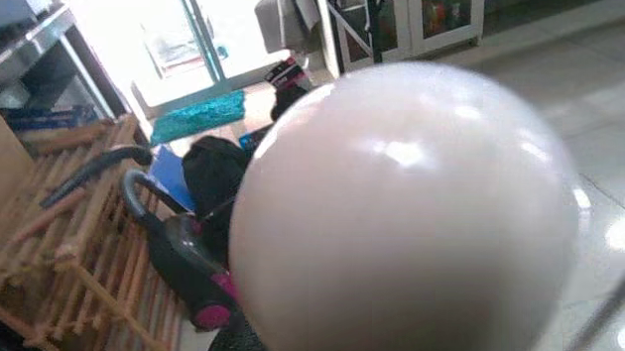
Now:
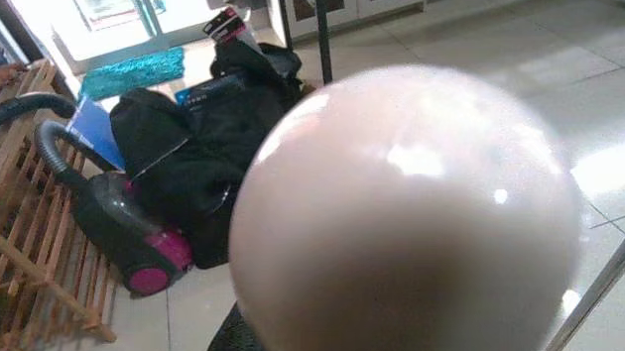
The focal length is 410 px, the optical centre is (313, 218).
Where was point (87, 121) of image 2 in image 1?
[163, 168]
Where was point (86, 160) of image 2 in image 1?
[161, 203]
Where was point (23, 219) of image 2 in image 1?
[105, 258]
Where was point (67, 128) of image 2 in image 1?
[147, 175]
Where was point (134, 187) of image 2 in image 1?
[202, 228]
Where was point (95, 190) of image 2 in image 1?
[168, 231]
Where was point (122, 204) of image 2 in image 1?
[191, 244]
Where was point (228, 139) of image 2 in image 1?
hidden
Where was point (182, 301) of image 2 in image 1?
hidden
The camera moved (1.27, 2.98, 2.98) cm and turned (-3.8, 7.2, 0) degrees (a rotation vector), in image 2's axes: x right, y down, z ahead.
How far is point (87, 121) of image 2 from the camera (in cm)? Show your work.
Same point in image 1: (163, 168)
Lens distortion: small
Corrected for the turn = (163, 168) rotated by (3.8, -7.2, 0) degrees = (99, 136)
Shift in y = 136 − 121 = 15 px
Pixels from centre = 136 − 218 = -82 px
Depth = (focal length × move down − pixels from centre × move ahead) ÷ shift = (410 × 2.98 − (-82) × 2.98) ÷ 15 = (1221.8 − (-244.36)) ÷ 15 = 1466.16 ÷ 15 = 97.7 cm
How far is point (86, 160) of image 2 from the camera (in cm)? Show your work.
Same point in image 1: (161, 203)
Lens distortion: small
Corrected for the turn = (161, 203) rotated by (3.8, -7.2, 0) degrees = (98, 174)
Shift in y = 174 − 160 = 14 px
Pixels from centre = 174 − 218 = -44 px
Depth = (focal length × move down − pixels from centre × move ahead) ÷ shift = (410 × 2.98 − (-44) × 2.98) ÷ 14 = (1221.8 − (-131.12)) ÷ 14 = 1352.92 ÷ 14 = 96.6 cm
